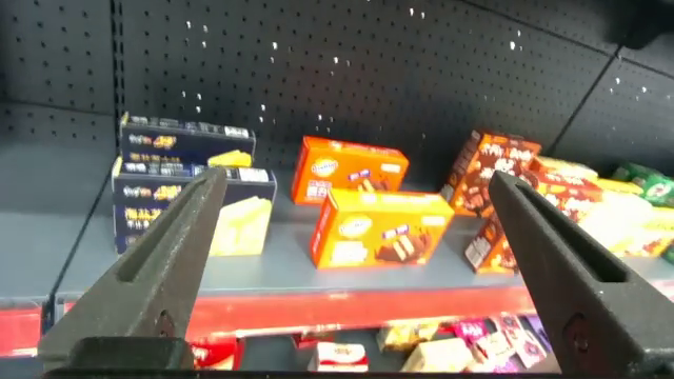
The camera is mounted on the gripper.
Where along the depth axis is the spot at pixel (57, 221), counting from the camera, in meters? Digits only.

0.381

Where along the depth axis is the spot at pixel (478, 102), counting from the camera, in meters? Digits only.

0.651

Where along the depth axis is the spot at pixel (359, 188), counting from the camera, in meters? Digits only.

0.559

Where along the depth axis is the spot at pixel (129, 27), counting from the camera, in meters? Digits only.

0.445

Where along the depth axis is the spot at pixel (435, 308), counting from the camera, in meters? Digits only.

0.477

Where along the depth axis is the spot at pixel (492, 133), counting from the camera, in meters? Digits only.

0.577

